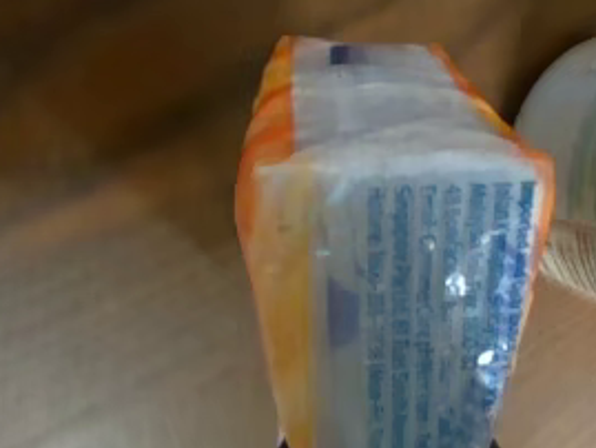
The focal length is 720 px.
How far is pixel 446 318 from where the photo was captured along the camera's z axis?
0.06 metres

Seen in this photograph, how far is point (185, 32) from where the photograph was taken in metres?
0.13

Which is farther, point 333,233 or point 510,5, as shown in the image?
point 510,5

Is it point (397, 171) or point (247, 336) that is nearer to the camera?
point (397, 171)

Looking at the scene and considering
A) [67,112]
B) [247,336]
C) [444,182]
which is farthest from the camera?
[247,336]

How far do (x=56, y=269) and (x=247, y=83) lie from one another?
0.05 m

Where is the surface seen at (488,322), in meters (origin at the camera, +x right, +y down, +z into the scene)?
(0.016, 0.008, 0.061)

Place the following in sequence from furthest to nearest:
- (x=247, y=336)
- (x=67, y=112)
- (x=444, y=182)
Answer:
(x=247, y=336) > (x=67, y=112) > (x=444, y=182)

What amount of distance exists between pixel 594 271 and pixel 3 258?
12.2 centimetres

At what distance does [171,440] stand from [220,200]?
5.3cm

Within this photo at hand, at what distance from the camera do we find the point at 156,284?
144 mm

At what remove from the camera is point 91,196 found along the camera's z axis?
13.3 centimetres

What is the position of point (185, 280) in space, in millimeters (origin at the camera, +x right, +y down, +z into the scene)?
(-22, 11, 147)

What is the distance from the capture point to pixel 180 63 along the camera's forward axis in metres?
0.13

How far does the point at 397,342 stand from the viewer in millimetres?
61

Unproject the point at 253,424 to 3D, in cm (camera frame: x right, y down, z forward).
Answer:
(-1.0, 4.6, 16.6)

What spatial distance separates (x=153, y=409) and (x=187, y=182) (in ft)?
0.16

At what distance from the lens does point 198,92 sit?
137 mm

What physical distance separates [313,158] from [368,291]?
12mm

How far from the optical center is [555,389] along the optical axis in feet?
0.72

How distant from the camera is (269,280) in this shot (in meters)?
0.06

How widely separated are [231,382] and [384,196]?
11.1 cm

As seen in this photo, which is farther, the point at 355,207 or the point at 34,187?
the point at 34,187
